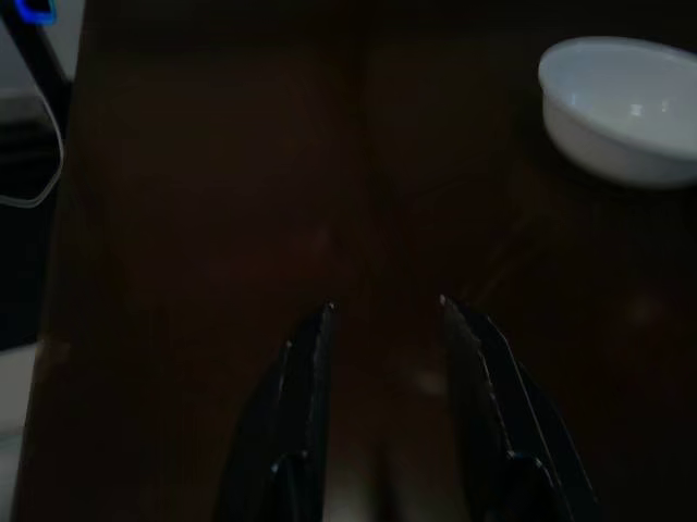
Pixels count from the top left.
Question: What distance is point column 468, row 263 from the camera at, in mm?
Answer: Roughly 245 mm.

Question: Answer this for the image: point column 56, row 274 closer to the camera than point column 492, row 413?
Answer: no

Question: How far does point column 557, row 157 lie from the point of view of this shot, in mm?
Answer: 307 mm from the camera.

